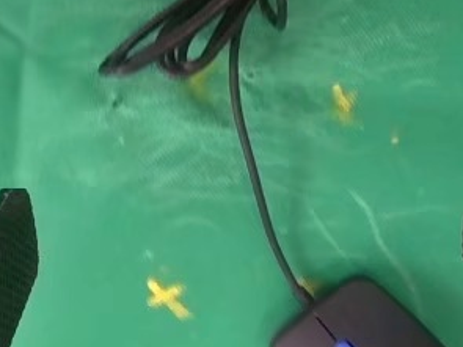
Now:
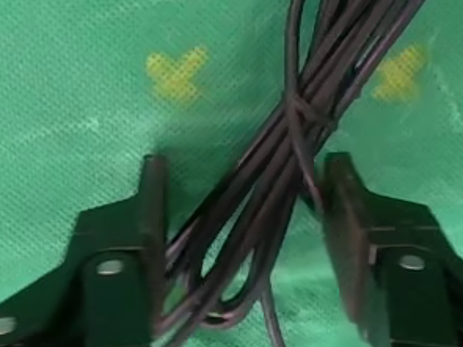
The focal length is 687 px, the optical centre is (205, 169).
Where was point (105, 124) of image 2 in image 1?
out of view
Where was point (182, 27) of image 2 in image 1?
out of view
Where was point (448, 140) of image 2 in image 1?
out of view
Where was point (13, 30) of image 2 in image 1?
out of view
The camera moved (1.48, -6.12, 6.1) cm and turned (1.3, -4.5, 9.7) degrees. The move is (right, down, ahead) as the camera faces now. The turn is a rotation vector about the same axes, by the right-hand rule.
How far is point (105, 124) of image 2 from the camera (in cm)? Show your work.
Same point in image 1: out of view, so can't triangulate
Depth ≈ 16.4 cm
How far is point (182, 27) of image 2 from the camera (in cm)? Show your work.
Same point in image 1: out of view, so can't triangulate
Depth ≈ 15.9 cm
